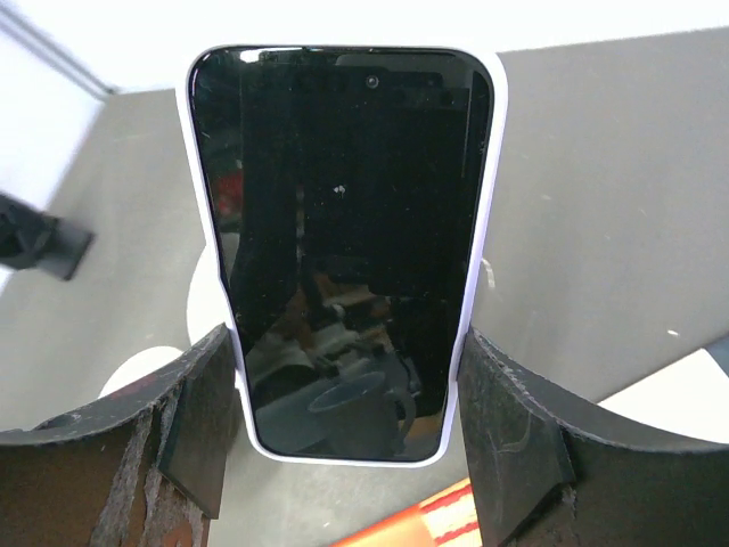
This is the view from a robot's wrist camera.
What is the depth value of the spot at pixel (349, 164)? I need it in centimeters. 10.7
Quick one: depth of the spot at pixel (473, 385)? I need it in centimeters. 11.9
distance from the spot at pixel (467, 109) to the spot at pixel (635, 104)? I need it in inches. 11.4
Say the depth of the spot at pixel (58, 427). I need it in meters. 0.070
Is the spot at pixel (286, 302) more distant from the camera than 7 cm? yes
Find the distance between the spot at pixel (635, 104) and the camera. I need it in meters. 0.315
